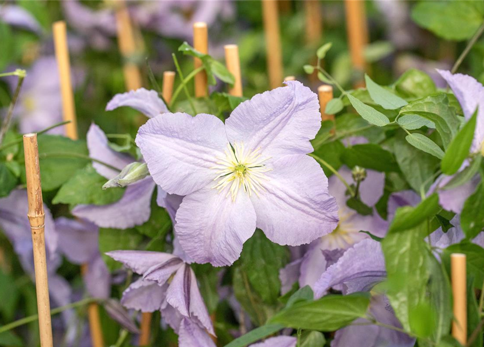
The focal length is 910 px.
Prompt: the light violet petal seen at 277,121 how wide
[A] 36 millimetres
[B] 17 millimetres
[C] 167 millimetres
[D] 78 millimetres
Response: [A] 36 millimetres

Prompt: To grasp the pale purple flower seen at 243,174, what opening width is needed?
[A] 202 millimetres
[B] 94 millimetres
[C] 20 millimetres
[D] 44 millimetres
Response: [B] 94 millimetres

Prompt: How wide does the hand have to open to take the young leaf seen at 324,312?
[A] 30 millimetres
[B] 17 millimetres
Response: [B] 17 millimetres

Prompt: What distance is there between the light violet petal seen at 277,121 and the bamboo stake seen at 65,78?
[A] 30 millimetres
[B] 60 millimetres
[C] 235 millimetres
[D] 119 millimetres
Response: [C] 235 millimetres

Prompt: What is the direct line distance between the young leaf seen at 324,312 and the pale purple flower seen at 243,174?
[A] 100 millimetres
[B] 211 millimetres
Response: [A] 100 millimetres

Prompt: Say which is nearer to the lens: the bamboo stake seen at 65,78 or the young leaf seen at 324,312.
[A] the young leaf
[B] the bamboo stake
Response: [A] the young leaf

